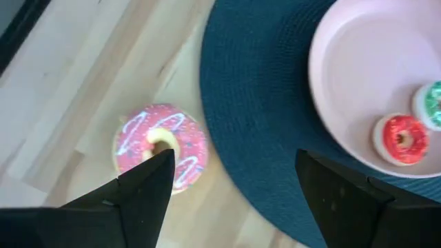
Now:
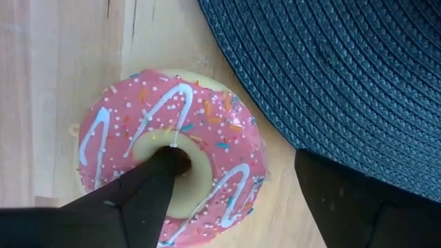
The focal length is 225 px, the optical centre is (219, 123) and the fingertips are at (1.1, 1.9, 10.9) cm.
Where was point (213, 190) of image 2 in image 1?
[177, 164]
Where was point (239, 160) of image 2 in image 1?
[193, 154]
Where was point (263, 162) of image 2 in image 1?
[205, 161]
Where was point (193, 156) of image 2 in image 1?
[174, 145]
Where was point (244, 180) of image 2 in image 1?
[192, 164]
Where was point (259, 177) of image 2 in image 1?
[201, 167]
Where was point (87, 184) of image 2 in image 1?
[120, 142]
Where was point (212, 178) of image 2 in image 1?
[179, 158]
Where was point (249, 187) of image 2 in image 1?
[194, 169]
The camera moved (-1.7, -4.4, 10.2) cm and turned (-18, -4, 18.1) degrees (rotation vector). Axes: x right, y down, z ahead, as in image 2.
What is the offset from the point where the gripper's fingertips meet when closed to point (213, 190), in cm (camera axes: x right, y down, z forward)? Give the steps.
Same point in image 1: (177, 164)
Lens distortion: small
With the camera's turn undone = (177, 164) rotated by (18, 4, -18.1) degrees = (197, 102)
Parallax in y = 102 - 190 = -88 px
Pixels from centre = 102 - 123 = -21 px
Depth = (focal length × move down - pixels from centre × move ahead) / parallax = (225 × (-4.4) - (-21) × 10.2) / (-88) = (-990 - (-214.2)) / (-88) = -775.8 / (-88) = 8.8 cm
Right of the camera = (x - centre x) × depth / focal length = (213 - 219) × 8.8 / 225 = -0.2 cm
Down from the camera = (y - centre y) × depth / focal length = (190 - 123) × 8.8 / 225 = 2.6 cm
From the fingertips = (right, down, depth) - fingertips = (-0.2, 2.6, 8.8) - (1.1, 1.9, 10.9) = (-1.3, 0.7, -2.1) cm
If I closed now, would that point be between the fingertips? yes
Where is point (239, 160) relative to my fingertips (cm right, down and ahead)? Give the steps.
Same point in image 1: (193, 154)
Lens distortion: small
With the camera's turn undone = (193, 154) rotated by (18, 4, -18.1) degrees = (208, 88)
Parallax in y = 88 - 160 = -72 px
Pixels from centre = 88 - 123 = -35 px
Depth = (focal length × move down - pixels from centre × move ahead) / parallax = (225 × (-4.4) - (-35) × 10.2) / (-72) = (-990 - (-357)) / (-72) = -633 / (-72) = 8.8 cm
Right of the camera = (x - centre x) × depth / focal length = (239 - 219) × 8.8 / 225 = 0.8 cm
Down from the camera = (y - centre y) × depth / focal length = (160 - 123) × 8.8 / 225 = 1.4 cm
From the fingertips = (right, down, depth) - fingertips = (0.8, 1.4, 8.8) - (1.1, 1.9, 10.9) = (-0.3, -0.5, -2.1) cm
If I closed now, would that point be between the fingertips? maybe
